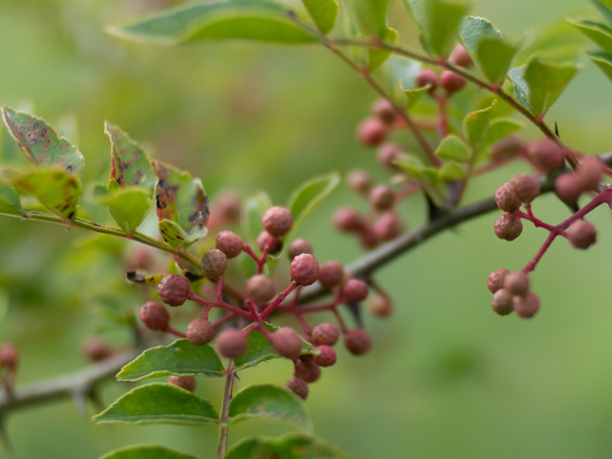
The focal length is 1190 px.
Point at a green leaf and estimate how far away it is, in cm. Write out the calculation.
Location: (218, 23)
Endpoints: (107, 27), (311, 33)
Size in the image = √((311 - 107)² + (33 - 27)²) = 204 px
Actual size ≈ 3.0 cm
Distance = focal length × actual size / size in the image = 1190 × 3.0 / 204 = 17.5 cm
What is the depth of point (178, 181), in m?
0.218
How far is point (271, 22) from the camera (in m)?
0.183
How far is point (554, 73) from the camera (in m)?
0.191
